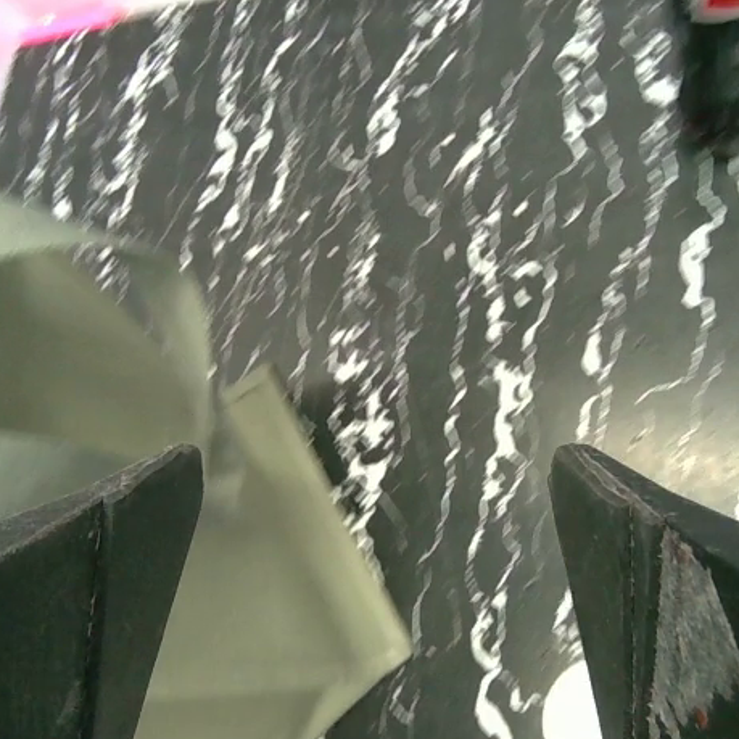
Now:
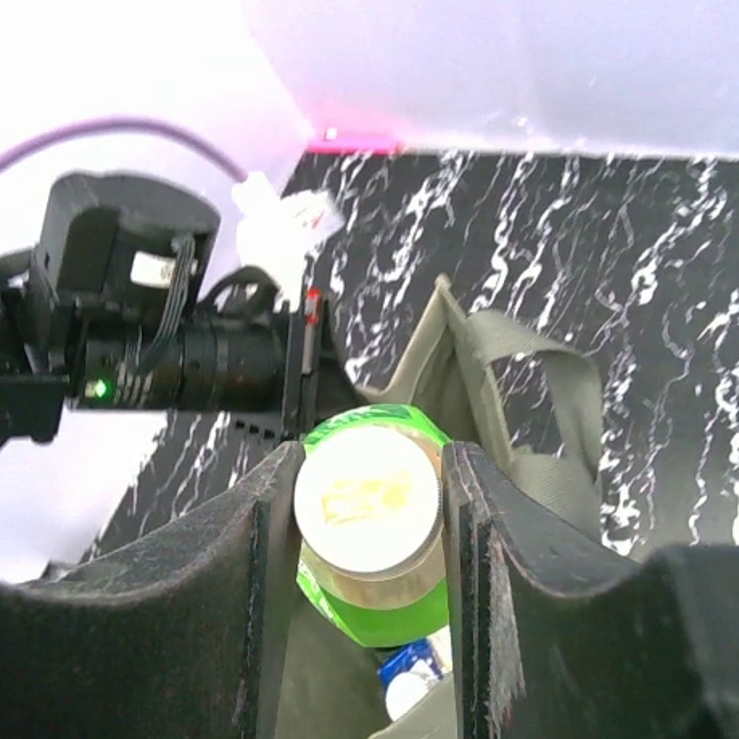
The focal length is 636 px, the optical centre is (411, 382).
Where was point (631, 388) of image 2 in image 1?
[376, 266]
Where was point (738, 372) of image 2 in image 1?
[493, 219]
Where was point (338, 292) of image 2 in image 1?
[65, 217]
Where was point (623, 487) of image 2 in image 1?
[373, 395]
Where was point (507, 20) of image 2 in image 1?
out of view
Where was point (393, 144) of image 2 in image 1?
[110, 13]
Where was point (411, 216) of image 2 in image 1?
[129, 103]
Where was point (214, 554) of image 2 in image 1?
on the gripper
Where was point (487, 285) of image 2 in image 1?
[214, 171]
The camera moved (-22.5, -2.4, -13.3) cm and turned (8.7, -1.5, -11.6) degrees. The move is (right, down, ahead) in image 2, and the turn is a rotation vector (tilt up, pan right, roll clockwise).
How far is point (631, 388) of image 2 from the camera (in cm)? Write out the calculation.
In image 1: (376, 266)
Lens distortion: small
Corrected for the turn = (376, 266) rotated by (-8.7, 1.5, 11.6) degrees = (407, 360)
Shift in x = 407 - 631 = -224 px
Pixels from centre = 407 - 411 = -4 px
Depth = (focal length * move right - pixels from centre * move ahead) / shift = (636 * (-22.5) - (-4) * (-13.3)) / (-224) = (-14310 - 53.2) / (-224) = -14363.2 / (-224) = 64.1 cm
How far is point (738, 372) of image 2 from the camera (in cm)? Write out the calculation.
In image 1: (493, 219)
Lens distortion: small
Corrected for the turn = (493, 219) rotated by (-8.7, 1.5, 11.6) degrees = (529, 339)
Shift in x = 529 - 738 = -209 px
Pixels from centre = 529 - 411 = 118 px
Depth = (focal length * move right - pixels from centre * move ahead) / shift = (636 * (-22.5) - 118 * (-13.3)) / (-209) = (-14310 - (-1569.4)) / (-209) = -12740.6 / (-209) = 61.0 cm
